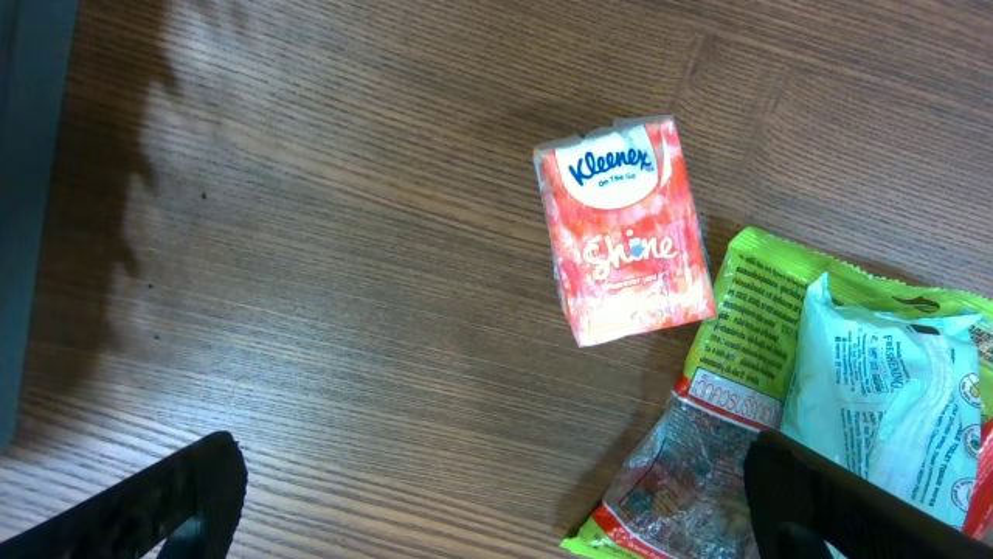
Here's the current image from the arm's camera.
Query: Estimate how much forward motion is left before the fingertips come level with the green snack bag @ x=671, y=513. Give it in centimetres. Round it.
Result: 8 cm
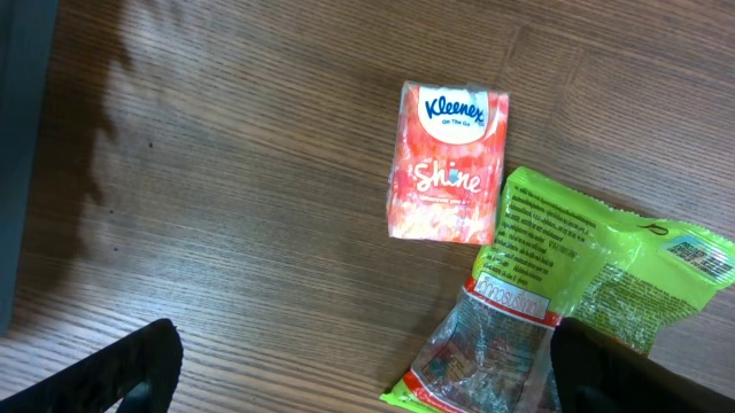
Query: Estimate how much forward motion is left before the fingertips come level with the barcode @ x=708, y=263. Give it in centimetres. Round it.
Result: 10 cm
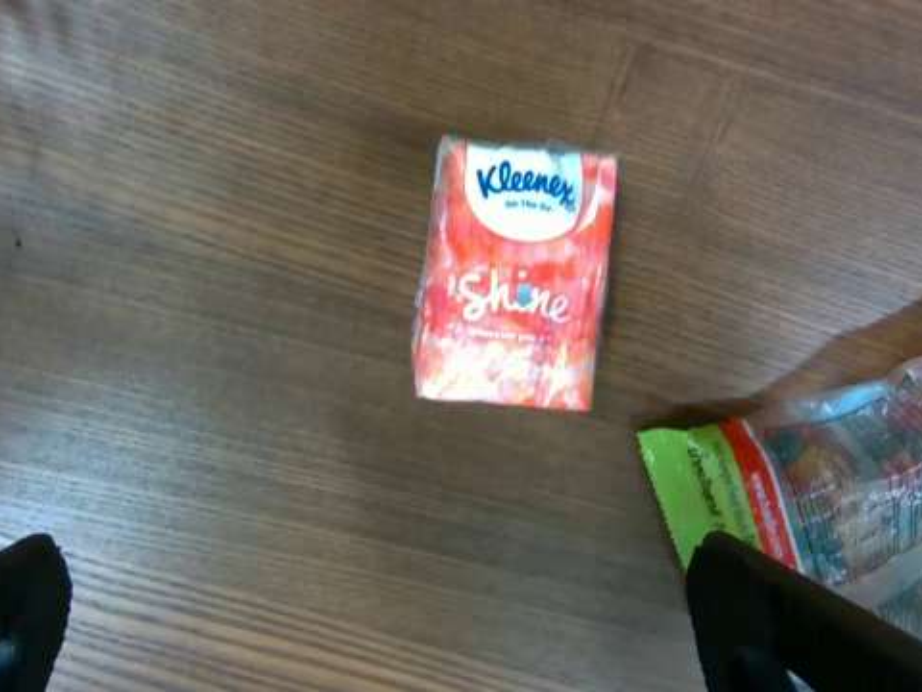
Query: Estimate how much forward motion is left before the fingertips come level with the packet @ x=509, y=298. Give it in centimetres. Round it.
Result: 9 cm
